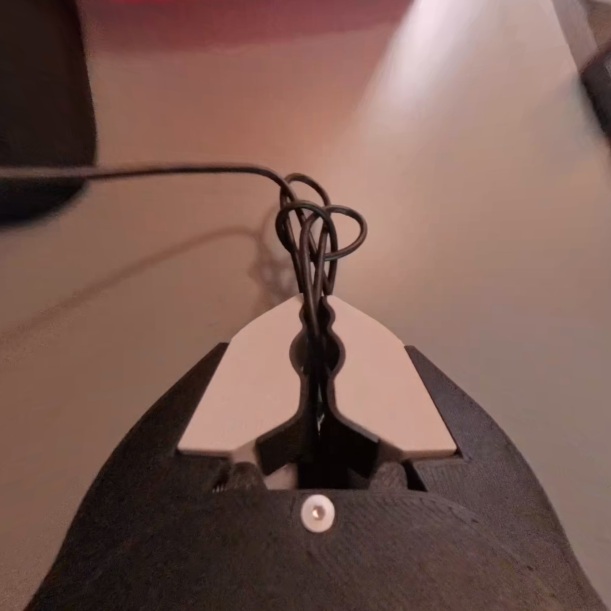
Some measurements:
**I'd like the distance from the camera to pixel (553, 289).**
8.8 in

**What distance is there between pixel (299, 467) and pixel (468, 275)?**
7.0 in

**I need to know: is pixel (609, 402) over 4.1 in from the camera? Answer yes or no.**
Yes

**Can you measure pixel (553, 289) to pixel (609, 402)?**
3.8 in

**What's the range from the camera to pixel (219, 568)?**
1.7 in

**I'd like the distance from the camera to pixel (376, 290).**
7.5 in

